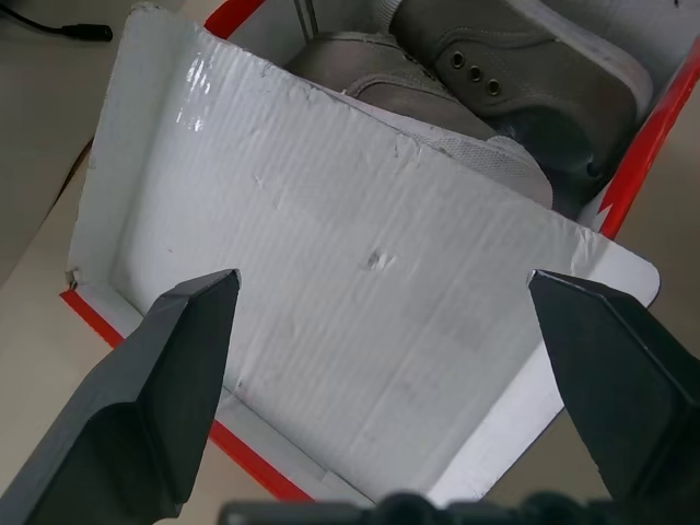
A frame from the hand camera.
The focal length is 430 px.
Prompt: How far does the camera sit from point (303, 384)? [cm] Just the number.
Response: 19.0

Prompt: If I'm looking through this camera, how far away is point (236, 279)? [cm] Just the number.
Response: 10.3

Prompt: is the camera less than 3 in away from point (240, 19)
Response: no

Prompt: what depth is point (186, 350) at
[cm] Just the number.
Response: 7.1

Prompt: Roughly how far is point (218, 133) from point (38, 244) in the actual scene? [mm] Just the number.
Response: 146

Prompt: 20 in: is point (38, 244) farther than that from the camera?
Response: no

